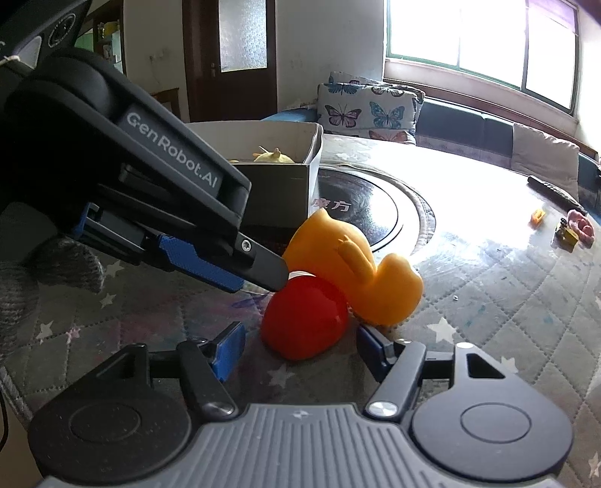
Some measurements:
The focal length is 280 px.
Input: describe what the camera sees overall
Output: A black gripper with blue parts is in front of a yellow-orange duck-like toy and a shiny round red object on a table. An open box sits behind them and a few small colorful items are off to the right. In the background there's a blue sofa with cushions, a bright window and a dark door.
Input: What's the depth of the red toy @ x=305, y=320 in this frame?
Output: 153 mm.
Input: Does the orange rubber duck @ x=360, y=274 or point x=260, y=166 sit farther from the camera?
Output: I think point x=260, y=166.
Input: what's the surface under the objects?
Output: Grey quilted table cover with white stars
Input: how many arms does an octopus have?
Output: Eight
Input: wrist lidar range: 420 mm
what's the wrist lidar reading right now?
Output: 420 mm
